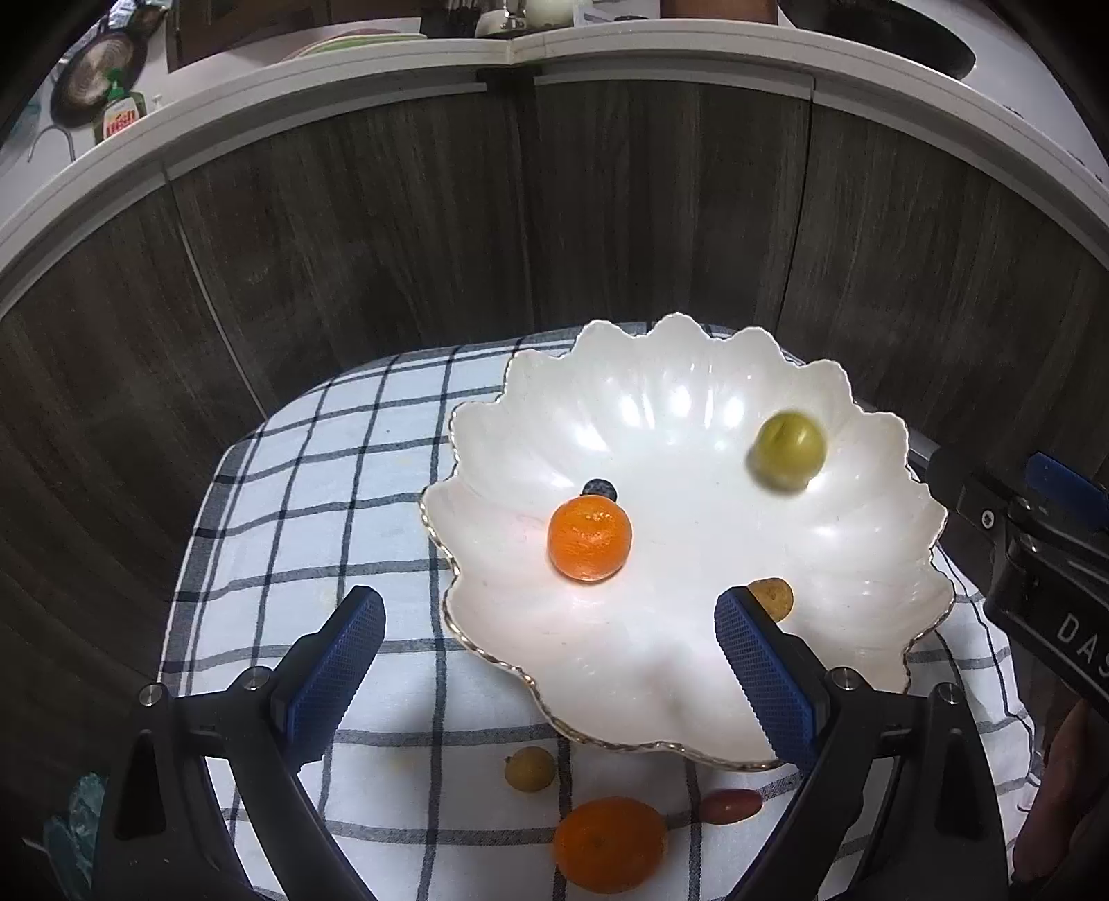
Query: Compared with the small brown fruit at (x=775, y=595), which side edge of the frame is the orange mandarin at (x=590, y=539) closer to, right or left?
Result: left
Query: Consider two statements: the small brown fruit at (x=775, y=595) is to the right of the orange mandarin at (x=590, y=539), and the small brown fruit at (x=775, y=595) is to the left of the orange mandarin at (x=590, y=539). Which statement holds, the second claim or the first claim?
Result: the first claim
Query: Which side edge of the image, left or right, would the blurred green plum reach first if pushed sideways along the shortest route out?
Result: right
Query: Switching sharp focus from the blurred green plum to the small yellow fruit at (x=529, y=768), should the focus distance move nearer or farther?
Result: nearer
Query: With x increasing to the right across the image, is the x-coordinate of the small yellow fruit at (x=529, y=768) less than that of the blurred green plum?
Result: yes
